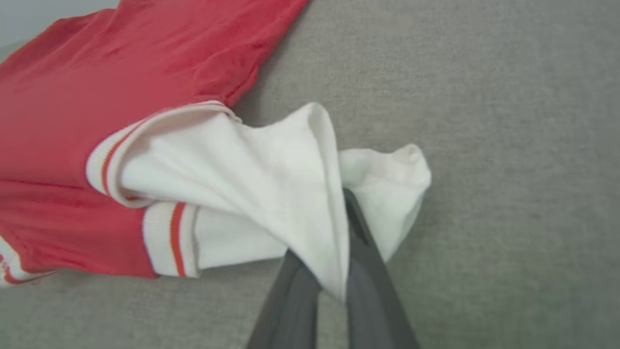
<question>How far off is point <70, 52> from whoever took this picture? Give it in mm.</question>
<answer>309</answer>
<question>In terms of distance from the camera, does point <512, 116> exceed point <426, 13>?</question>
<answer>no</answer>
<question>depth from camera for point <189, 61>
Give it in mm.</question>
<answer>222</answer>
<question>Can you measure point <426, 13> to point <320, 64>? Give it in mm.</question>
<answer>82</answer>
<question>Point <320, 64> vs point <227, 291>, which is nearer the lens?</question>
<answer>point <227, 291></answer>
<question>What depth would a depth sensor at the camera report for point <377, 96>? Give it in mm.</question>
<answer>171</answer>
<question>What distance is there between point <227, 291> and point <70, 52>? Give it in mm.</question>
<answer>312</answer>
